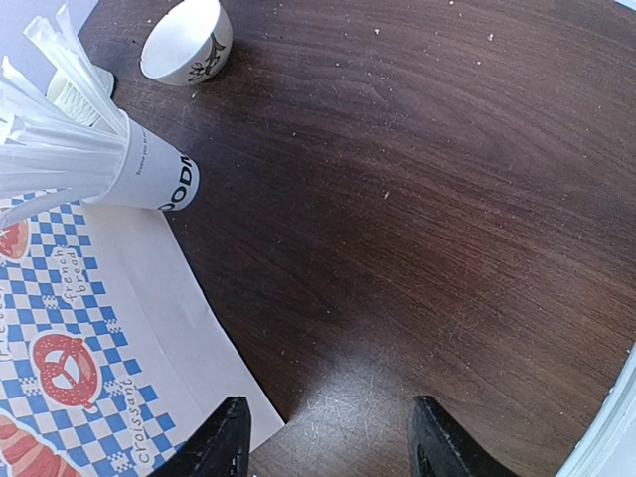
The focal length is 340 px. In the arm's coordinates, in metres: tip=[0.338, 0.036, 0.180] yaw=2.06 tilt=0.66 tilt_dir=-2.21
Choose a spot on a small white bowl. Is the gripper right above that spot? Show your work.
Small white bowl: at (189, 45)
Where the gripper would land: (398, 341)
Offset right in the picture ~ -0.210 m
Offset up in the picture ~ 0.323 m
Picture right, in the arm's axes = (cos(yaw), sin(yaw)) = (cos(2.06), sin(2.06)) = (-0.470, 0.883)
Picture up, in the arm's axes = (-sin(yaw), cos(yaw)) = (-0.883, -0.470)
Move = offset right * picture right + offset up * picture up = -0.210 * (-0.470, 0.883) + 0.323 * (-0.883, -0.470) = (-0.187, -0.337) m
Target = tip + move = (0.338, 0.036) + (-0.187, -0.337) = (0.151, -0.301) m
Length of the move = sqrt((-0.187)**2 + (-0.337)**2) = 0.385 m
Lined up (within 0.02 m)? 0.385 >= 0.02, so no
